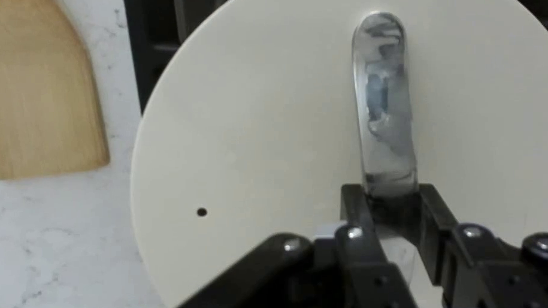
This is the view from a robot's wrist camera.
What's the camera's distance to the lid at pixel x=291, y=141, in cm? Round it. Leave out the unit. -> 17
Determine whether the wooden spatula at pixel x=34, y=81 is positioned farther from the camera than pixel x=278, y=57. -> yep
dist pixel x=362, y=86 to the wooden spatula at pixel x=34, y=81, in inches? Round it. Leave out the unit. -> 7
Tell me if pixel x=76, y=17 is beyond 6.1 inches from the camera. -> yep
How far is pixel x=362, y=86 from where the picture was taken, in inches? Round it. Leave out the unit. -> 6
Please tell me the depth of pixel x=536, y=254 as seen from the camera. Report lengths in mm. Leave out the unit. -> 111
